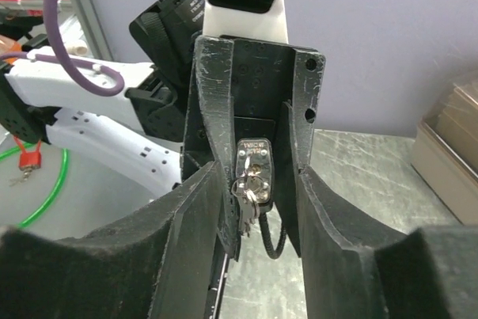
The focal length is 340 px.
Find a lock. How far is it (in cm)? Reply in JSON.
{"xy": [254, 168], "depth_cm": 16.6}
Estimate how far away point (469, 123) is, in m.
0.534
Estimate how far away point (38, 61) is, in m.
0.403
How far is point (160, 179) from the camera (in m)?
0.463
